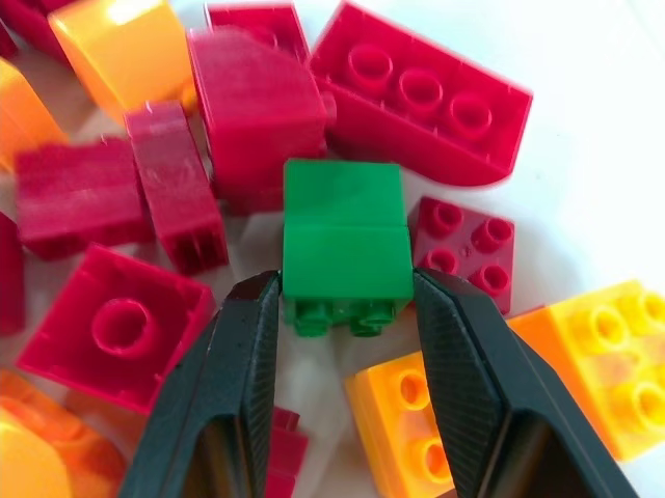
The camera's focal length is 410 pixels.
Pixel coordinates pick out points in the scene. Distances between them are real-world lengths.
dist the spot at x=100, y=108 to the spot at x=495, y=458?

Approx. 14.1 cm

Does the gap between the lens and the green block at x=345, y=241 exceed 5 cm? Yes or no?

Yes

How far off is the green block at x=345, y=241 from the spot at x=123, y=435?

Approx. 7.2 cm

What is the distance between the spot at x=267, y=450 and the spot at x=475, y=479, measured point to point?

Approx. 3.6 cm

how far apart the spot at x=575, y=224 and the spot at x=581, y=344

Approx. 6.0 cm

